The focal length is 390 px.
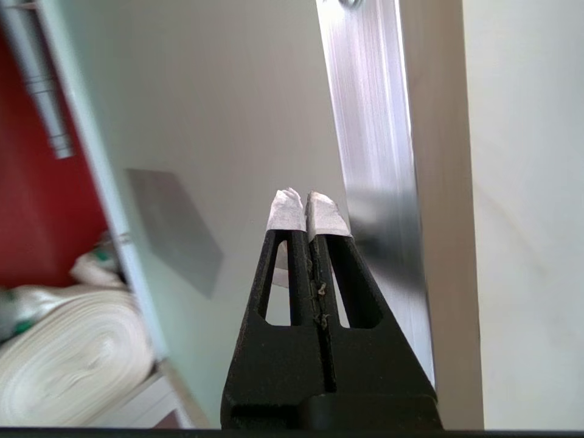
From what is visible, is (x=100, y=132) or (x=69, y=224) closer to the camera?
(x=100, y=132)

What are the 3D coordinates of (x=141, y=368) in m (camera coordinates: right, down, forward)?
(-0.266, 0.265, 0.686)

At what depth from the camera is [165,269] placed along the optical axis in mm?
568

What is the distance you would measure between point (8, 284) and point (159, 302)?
0.26 meters

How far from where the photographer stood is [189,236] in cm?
49.1

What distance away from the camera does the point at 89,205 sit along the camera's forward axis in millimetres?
734

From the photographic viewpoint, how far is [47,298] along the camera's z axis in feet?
1.97

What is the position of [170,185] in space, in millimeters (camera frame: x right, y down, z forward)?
(-148, -40, 479)

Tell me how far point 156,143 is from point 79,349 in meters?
0.38

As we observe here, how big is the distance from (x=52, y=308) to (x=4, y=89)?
1.130ft

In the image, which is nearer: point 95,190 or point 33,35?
point 33,35

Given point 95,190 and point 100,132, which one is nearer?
point 100,132

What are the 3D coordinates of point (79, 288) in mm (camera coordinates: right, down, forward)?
(-357, 117, 649)

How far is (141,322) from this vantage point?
691 mm

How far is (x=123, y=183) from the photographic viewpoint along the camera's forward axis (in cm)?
56.4

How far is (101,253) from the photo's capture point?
2.288ft

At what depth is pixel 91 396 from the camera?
623mm

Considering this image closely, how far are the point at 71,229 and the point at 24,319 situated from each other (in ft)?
0.62

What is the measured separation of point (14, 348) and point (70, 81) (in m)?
0.39

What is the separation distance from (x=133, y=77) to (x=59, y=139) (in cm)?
24.9

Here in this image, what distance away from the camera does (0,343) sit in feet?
1.81
